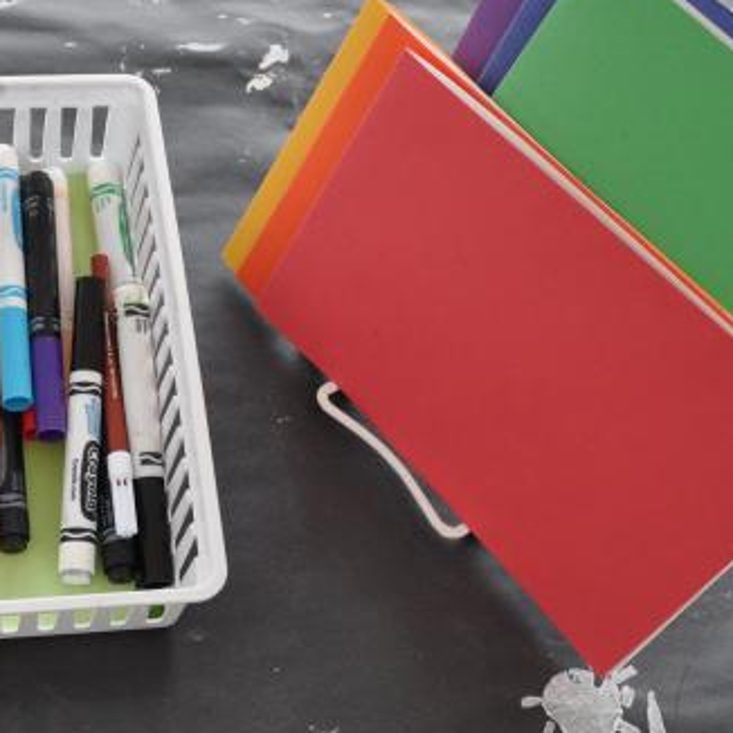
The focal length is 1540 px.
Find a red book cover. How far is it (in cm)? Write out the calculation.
Pixel: (543, 367)
Opposite edges: (340, 160), (731, 560)
Apparent span = √((731 - 340)² + (560 - 160)²) = 559 px
Real span ≈ 23.8 cm
Distance from the camera = focal length · real span / apparent span = 1540 · 23.8 / 559 = 65.6 cm
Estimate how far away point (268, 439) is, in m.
0.774
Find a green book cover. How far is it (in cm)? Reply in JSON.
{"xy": [707, 154], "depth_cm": 60.8}
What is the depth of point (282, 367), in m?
0.799
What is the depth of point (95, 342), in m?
0.743
